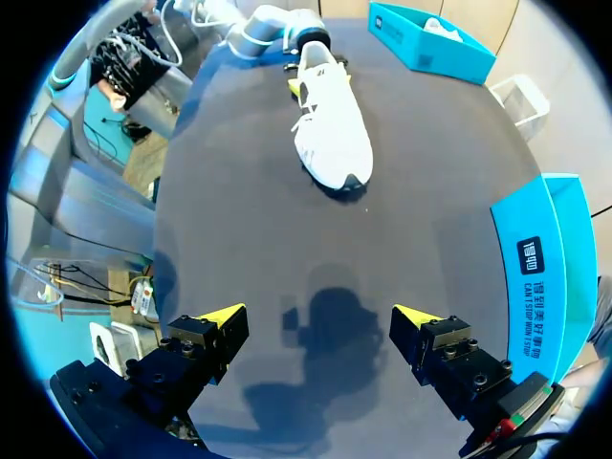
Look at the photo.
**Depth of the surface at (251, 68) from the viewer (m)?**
0.401 m

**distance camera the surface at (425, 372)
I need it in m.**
0.064 m

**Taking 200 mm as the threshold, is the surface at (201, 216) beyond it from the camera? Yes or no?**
yes

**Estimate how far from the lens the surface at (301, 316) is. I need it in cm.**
25.8 cm

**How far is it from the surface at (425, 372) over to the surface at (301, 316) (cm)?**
21.3 cm

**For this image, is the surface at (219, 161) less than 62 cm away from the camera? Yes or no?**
yes

